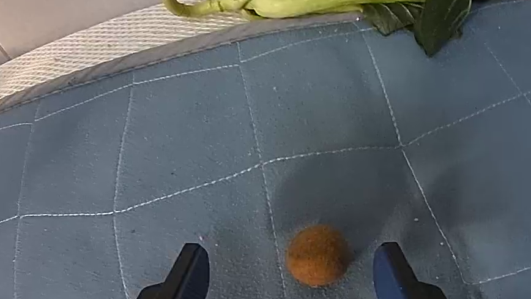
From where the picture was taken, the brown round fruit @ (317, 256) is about 12 centimetres away.
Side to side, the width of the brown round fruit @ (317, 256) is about 2 centimetres.
